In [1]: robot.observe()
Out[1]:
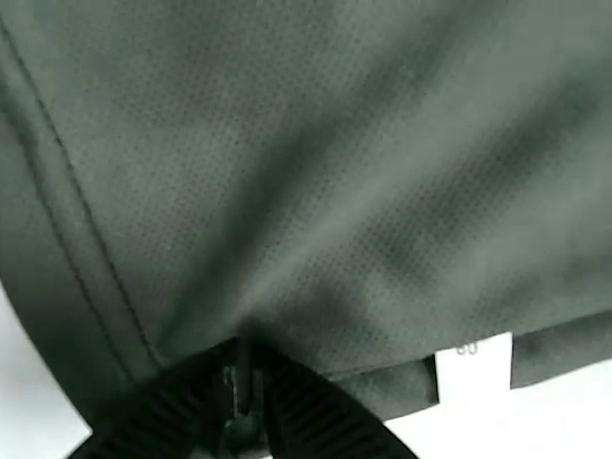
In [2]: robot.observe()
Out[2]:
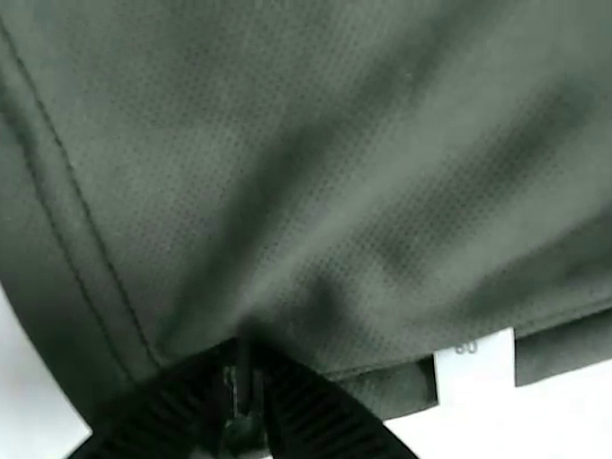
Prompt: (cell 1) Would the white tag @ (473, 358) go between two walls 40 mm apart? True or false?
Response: true

